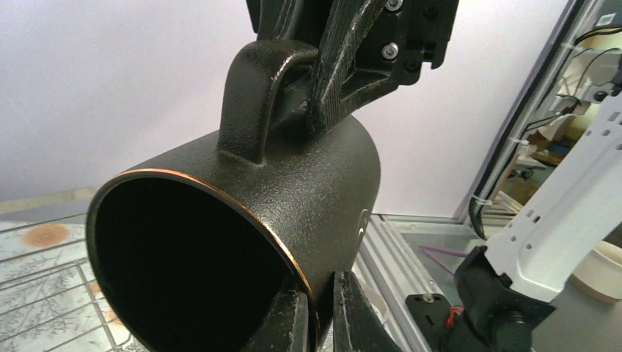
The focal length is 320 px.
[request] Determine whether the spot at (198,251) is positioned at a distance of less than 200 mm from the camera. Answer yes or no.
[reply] Yes
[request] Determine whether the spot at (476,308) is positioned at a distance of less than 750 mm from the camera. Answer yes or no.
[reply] Yes
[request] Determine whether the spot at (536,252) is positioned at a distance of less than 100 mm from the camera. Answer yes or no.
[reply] No
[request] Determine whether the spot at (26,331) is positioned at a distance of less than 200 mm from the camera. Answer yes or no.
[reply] No
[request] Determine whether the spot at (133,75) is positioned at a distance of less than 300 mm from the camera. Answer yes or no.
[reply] No
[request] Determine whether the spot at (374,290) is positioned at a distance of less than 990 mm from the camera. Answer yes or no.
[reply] Yes
